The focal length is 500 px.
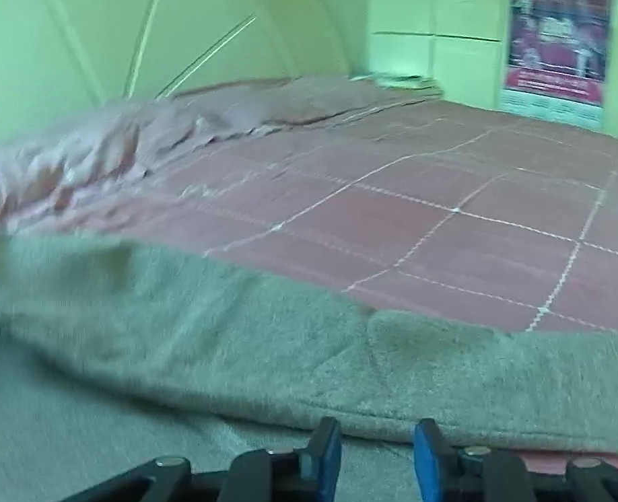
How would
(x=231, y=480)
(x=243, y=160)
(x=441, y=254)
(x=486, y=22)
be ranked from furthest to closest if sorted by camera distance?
(x=486, y=22) > (x=243, y=160) > (x=441, y=254) > (x=231, y=480)

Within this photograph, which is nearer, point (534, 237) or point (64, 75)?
point (534, 237)

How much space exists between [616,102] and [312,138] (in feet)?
4.200

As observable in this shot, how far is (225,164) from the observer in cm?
82.7

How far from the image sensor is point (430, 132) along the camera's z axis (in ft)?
3.445

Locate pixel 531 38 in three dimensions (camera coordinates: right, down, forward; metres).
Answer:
(0.794, -0.822, 1.647)

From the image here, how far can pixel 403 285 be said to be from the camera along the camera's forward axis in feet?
1.504

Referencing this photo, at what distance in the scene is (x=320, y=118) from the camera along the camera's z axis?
1.177 m

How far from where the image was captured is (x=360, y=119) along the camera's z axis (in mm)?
1159

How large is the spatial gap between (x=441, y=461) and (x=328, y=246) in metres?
0.442

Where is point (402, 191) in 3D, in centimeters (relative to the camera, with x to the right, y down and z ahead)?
(12.3, -8.1, 66.9)

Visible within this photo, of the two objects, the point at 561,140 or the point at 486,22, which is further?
the point at 486,22

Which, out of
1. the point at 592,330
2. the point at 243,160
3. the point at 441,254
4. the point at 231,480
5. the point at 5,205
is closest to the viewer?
the point at 231,480

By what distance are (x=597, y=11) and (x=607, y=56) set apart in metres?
0.172

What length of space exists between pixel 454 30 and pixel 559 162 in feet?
4.005

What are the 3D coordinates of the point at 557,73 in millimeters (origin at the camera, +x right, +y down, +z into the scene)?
(888, -691, 1638)

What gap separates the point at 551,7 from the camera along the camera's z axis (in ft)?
5.109

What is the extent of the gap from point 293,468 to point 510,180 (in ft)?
2.349

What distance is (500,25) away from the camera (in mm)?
1701

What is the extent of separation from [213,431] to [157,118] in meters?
0.845

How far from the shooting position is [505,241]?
526mm

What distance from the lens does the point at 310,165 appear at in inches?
31.16

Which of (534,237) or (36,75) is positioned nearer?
(534,237)
